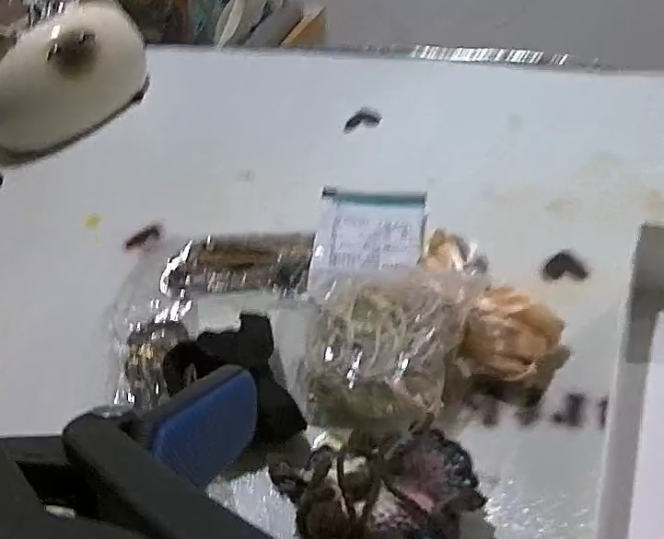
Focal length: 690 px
Are the camera and point [530, 427] separated by more than 430 mm?
[A] Yes
[B] No
B
How far is point [55, 279] from me, looking through this camera?
[A] 325 mm
[B] 480 mm
B
Nearer to camera: point [173, 154], or point [344, 377]?
[A] point [344, 377]
[B] point [173, 154]
A
depth check: point [77, 253] beyond point [307, 276]?
[A] No
[B] Yes
B
